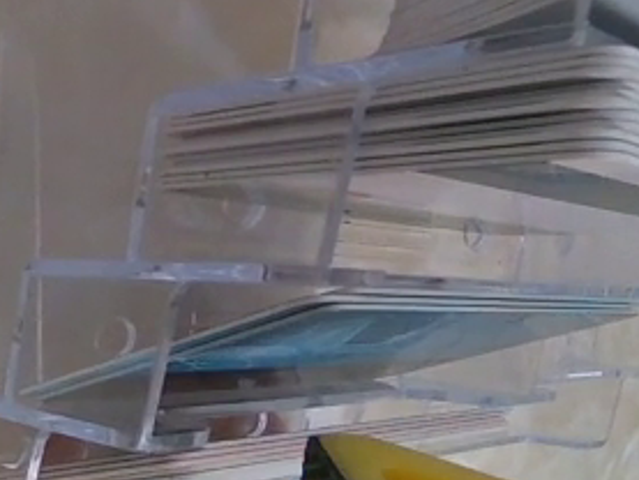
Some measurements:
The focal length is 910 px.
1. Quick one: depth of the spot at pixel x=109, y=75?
About 16.0 cm
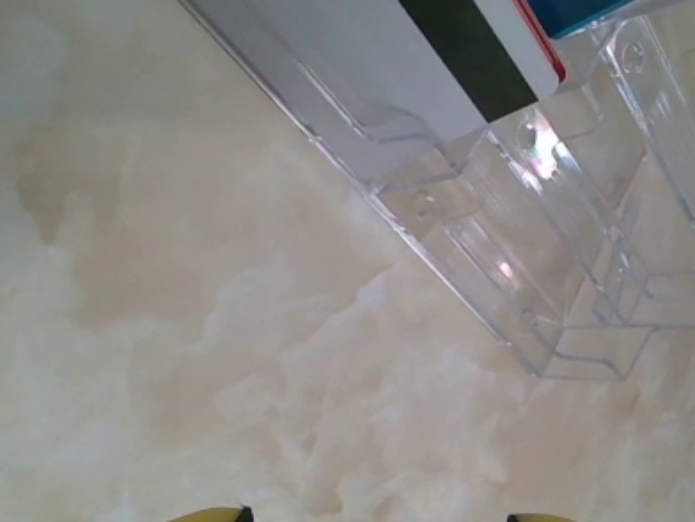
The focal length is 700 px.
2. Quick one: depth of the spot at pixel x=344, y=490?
About 18.6 cm
